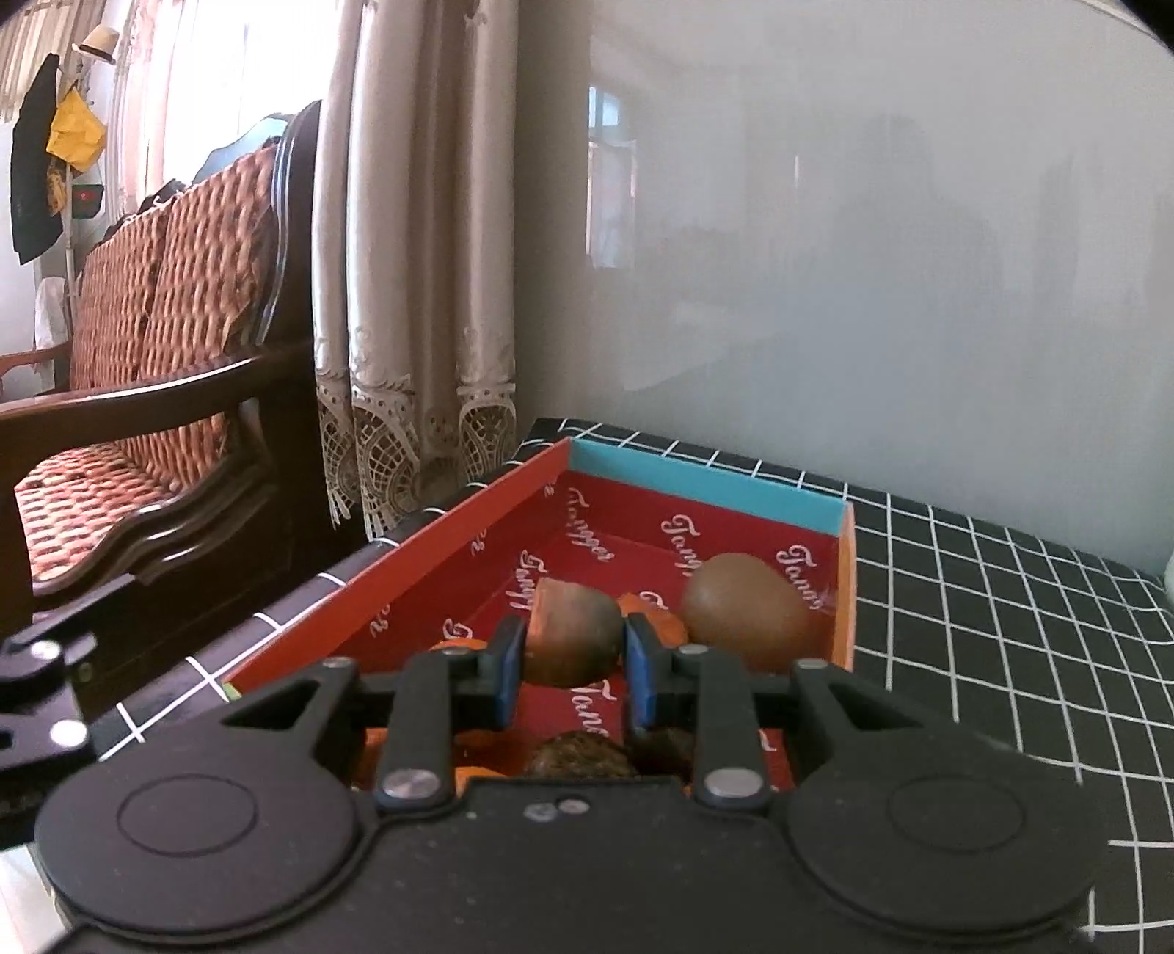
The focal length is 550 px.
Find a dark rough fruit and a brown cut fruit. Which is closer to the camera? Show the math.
Dark rough fruit: pixel (580, 759), depth ~ 15.6 cm
Brown cut fruit: pixel (571, 636), depth ~ 12.4 cm
Compare the depths: 12.4 < 15.6
Answer: brown cut fruit
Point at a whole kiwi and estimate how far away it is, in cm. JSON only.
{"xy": [746, 611], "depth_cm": 20.9}
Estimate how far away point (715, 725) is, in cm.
7.0
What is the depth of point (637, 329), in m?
0.508
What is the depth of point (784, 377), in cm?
45.3
